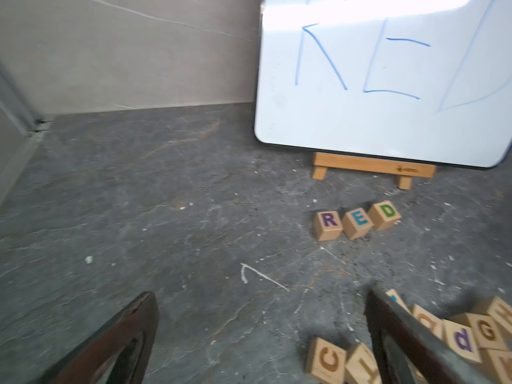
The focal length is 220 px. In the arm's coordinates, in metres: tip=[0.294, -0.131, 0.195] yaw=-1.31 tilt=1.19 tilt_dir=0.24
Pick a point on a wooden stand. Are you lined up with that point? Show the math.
Wooden stand: pixel (324, 160)
Going straight down, the gripper lands at: (249, 353)
Offset right in the picture ≈ 0.111 m
Offset up in the picture ≈ 0.232 m
Picture right, in the arm's axes = (cos(yaw), sin(yaw)) = (cos(-1.31), sin(-1.31)) = (0.258, -0.966)
Picture up, in the arm's axes = (-sin(yaw), cos(yaw)) = (0.966, 0.258)
Move = offset right × picture right + offset up × picture up = 0.111 × (0.258, -0.966) + 0.232 × (0.966, 0.258) = (0.253, -0.047) m
New position = tip + move = (0.294, -0.131) + (0.253, -0.047) = (0.547, -0.178) m
Distance to move = √(0.253² + (-0.047)²) = 0.257 m
Lined up (within 0.02 m)? 0.257 ≥ 0.02, so no
